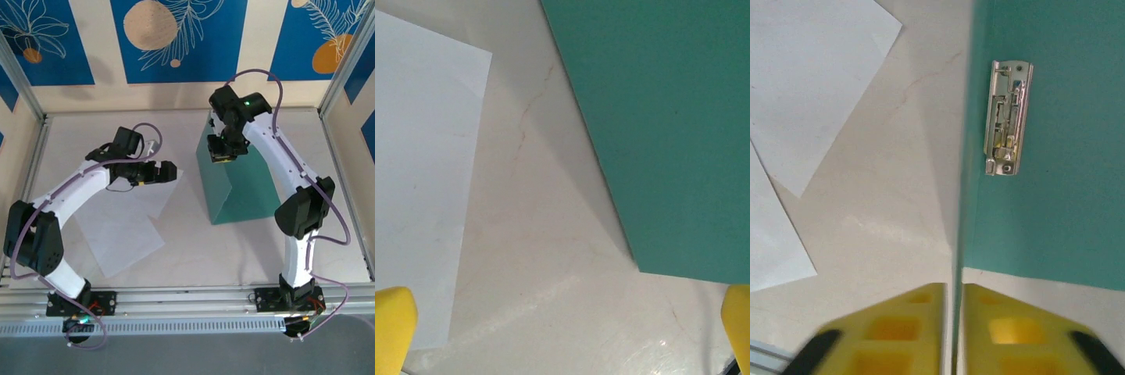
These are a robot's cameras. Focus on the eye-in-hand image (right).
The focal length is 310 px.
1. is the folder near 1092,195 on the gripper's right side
Yes.
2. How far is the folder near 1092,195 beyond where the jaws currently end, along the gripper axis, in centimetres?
17.7
